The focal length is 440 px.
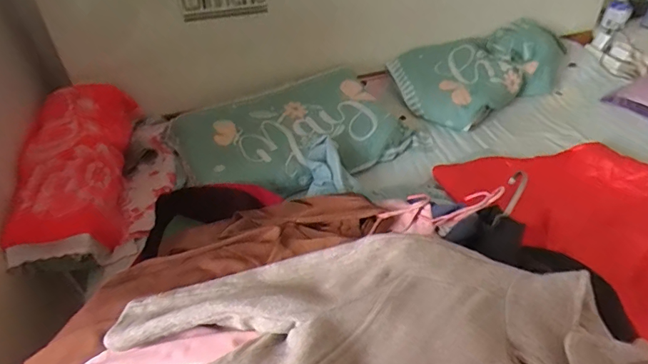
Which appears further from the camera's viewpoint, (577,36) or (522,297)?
(577,36)

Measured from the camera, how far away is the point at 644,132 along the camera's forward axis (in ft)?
4.143

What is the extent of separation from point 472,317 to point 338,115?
0.886 meters

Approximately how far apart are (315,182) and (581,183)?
651 millimetres

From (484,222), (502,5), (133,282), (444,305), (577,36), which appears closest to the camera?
(444,305)

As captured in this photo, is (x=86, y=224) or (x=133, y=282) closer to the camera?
(x=133, y=282)

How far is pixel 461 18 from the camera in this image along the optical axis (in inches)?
81.13

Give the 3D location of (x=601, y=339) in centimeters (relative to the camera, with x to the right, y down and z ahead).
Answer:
(30.6, 17.3, 48.3)

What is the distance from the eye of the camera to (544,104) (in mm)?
1411

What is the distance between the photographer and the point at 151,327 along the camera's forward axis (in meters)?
0.618

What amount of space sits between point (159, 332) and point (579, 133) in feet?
4.172

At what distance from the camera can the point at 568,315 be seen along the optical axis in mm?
524

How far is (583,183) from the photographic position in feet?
3.453

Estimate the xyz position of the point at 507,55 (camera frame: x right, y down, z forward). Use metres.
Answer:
(0.620, -0.429, 1.486)

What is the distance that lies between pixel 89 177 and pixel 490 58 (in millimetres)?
1233

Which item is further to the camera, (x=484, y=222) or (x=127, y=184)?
(x=127, y=184)

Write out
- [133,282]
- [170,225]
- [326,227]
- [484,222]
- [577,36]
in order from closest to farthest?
1. [484,222]
2. [133,282]
3. [326,227]
4. [170,225]
5. [577,36]

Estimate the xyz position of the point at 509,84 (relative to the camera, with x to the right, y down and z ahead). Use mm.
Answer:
(578, -304, 1368)

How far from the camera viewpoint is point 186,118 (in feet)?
4.079

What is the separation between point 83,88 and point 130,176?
259 millimetres

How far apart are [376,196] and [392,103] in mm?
421

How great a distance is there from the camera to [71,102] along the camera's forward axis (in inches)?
44.34

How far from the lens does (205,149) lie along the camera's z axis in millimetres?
1198
